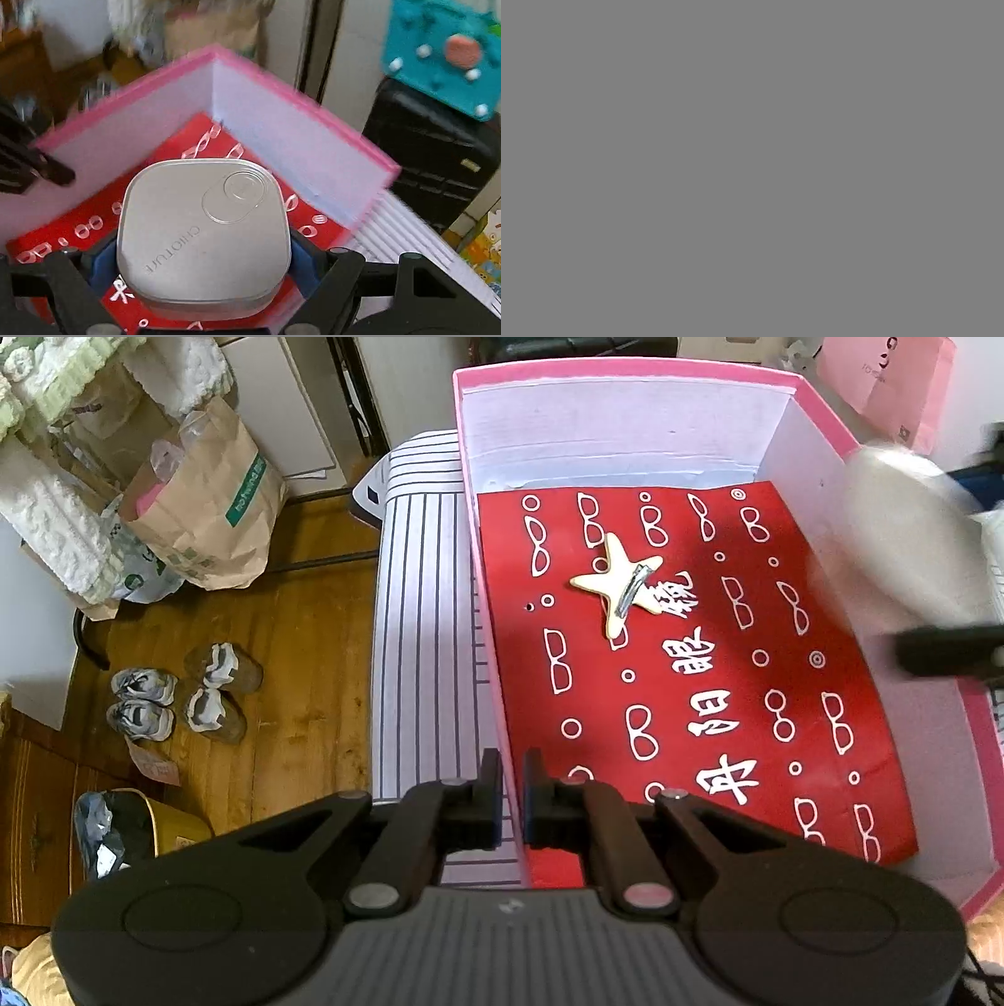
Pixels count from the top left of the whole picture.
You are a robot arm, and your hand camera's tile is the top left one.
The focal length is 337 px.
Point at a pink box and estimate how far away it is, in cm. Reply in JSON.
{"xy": [297, 136], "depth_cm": 29.8}
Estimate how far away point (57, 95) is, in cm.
118.0
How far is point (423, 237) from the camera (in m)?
0.301
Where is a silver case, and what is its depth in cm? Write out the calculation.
Pixel: (204, 236)
Edge pixels: (116, 239), (290, 239)
Span in the image = 290 − 116 = 174 px
Actual span ≈ 6.3 cm
Distance from the camera = focal length × actual span / span in the image = 337 × 6.3 / 174 = 12.2 cm
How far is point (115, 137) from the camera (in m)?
0.309
